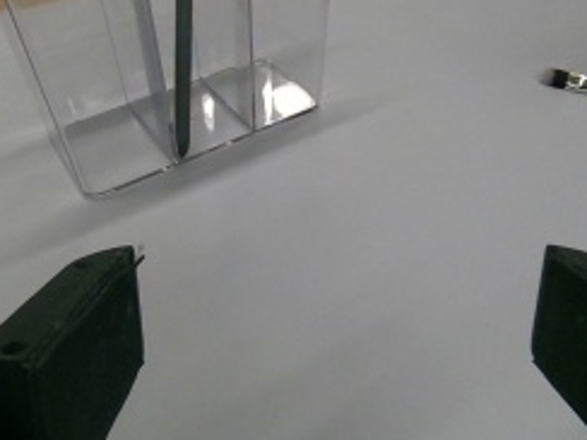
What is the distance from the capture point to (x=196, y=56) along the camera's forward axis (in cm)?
21.1

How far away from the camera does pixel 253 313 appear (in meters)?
0.191

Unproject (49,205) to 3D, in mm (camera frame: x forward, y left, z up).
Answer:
(225, 106, 6)

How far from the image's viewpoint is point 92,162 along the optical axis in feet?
0.707

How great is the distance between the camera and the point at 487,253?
0.698 ft

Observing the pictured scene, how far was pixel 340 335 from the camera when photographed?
0.185m

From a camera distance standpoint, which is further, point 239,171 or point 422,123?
point 422,123

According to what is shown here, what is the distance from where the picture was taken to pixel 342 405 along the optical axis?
0.550ft

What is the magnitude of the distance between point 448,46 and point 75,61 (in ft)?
0.739

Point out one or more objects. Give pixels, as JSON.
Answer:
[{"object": "clear holder", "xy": [135, 90]}]

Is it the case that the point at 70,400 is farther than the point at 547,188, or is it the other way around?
the point at 547,188

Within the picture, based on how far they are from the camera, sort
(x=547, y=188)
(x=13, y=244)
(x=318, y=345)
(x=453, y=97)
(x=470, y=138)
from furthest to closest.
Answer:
(x=453, y=97)
(x=470, y=138)
(x=547, y=188)
(x=13, y=244)
(x=318, y=345)

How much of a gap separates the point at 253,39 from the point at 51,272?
0.412 feet

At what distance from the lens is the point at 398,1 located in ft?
1.189

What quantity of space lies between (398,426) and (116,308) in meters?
0.113

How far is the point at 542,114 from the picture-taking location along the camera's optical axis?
0.279 meters

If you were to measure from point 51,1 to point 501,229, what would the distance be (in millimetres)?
189

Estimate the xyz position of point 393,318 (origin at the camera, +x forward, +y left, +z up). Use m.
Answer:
(0.191, -0.037, -0.036)
